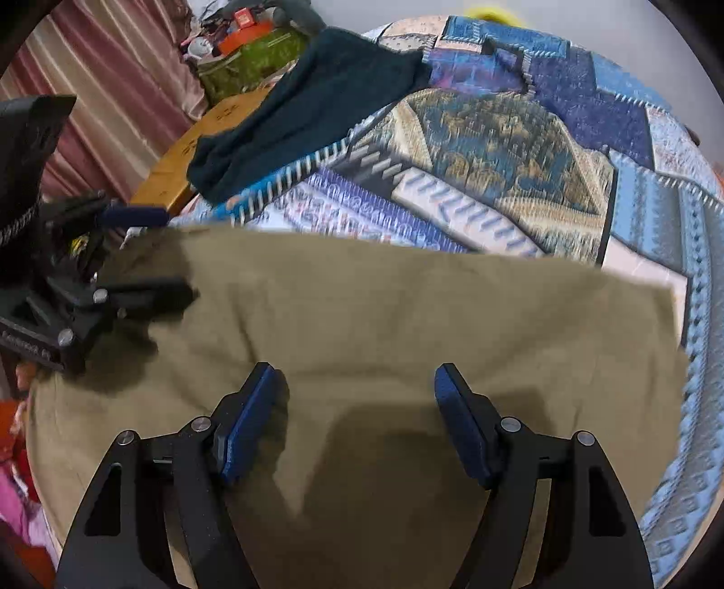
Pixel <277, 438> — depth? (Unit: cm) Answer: 10.5cm
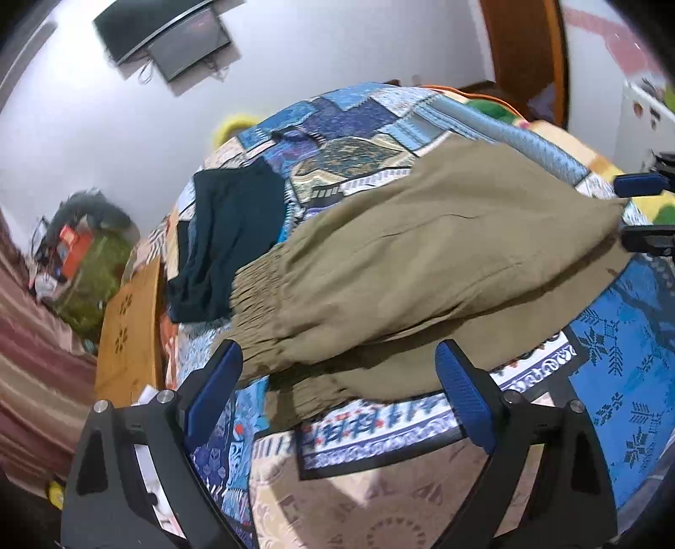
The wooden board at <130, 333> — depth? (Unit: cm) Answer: 49.0cm
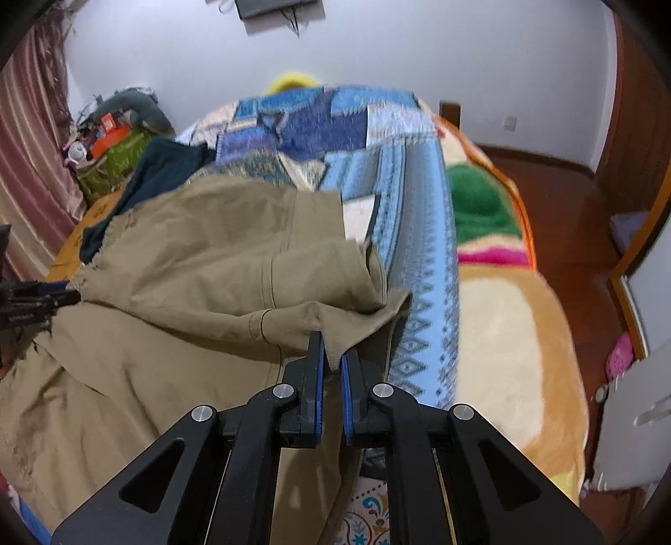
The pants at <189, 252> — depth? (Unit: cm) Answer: 20.4cm
